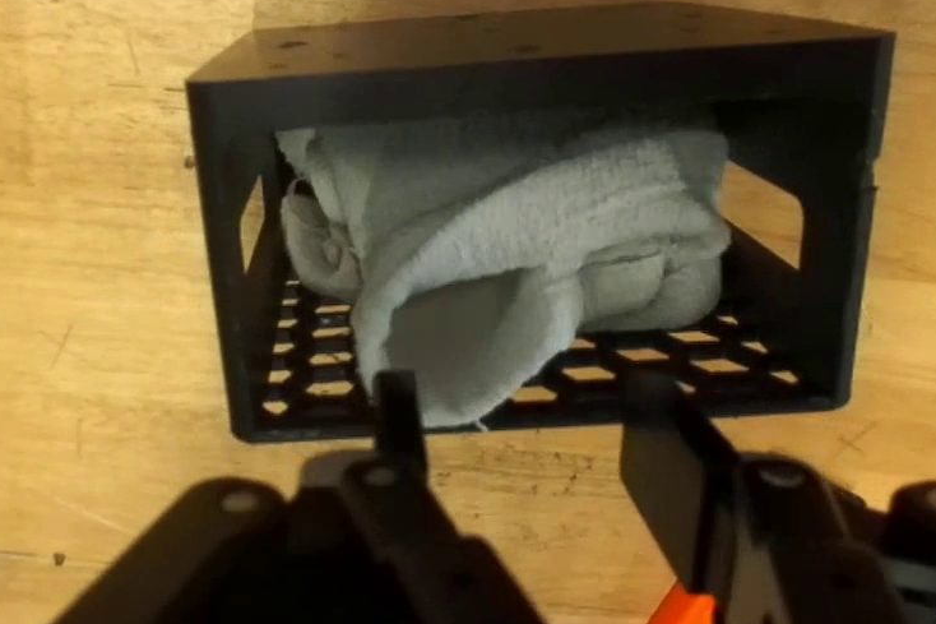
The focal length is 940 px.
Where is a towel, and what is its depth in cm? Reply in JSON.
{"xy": [532, 223], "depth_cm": 20.5}
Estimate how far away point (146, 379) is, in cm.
34.4
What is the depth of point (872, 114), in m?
0.177
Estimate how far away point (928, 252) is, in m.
0.327
